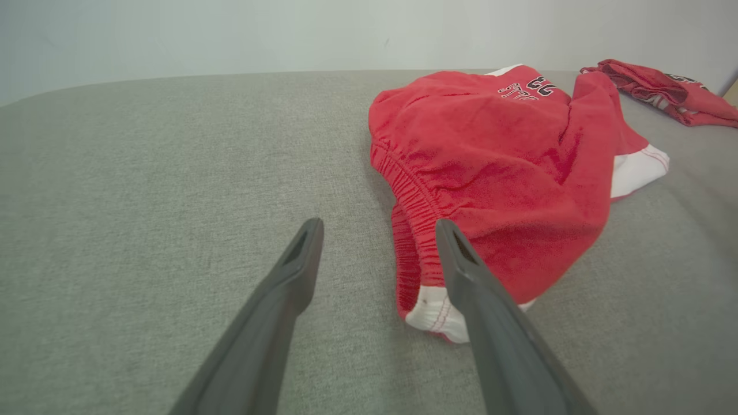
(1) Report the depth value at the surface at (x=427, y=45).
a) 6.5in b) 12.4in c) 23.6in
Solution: c) 23.6in
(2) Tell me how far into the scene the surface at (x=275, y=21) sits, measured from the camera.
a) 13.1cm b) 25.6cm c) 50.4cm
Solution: c) 50.4cm
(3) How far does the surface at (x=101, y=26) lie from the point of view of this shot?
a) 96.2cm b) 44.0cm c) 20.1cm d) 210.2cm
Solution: b) 44.0cm
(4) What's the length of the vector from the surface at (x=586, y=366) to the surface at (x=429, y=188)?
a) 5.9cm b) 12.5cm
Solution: b) 12.5cm
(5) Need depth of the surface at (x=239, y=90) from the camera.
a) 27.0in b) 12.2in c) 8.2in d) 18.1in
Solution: b) 12.2in
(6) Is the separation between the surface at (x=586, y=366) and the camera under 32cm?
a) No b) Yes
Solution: b) Yes
